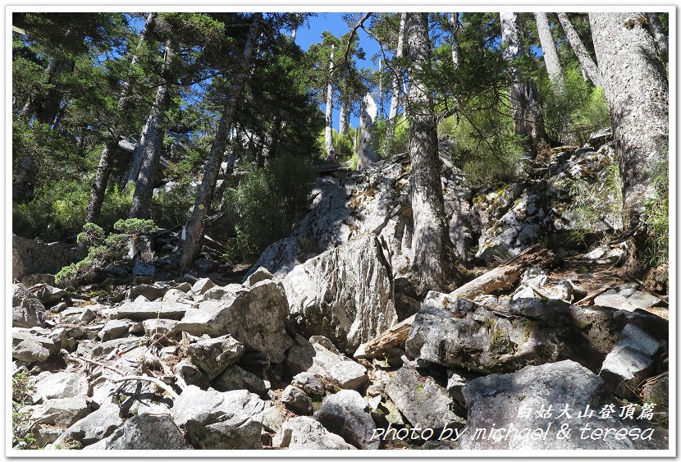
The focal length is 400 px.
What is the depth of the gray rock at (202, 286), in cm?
556.8
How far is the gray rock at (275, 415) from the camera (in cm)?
338.3
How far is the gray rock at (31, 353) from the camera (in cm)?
395.9
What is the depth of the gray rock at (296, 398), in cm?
365.8
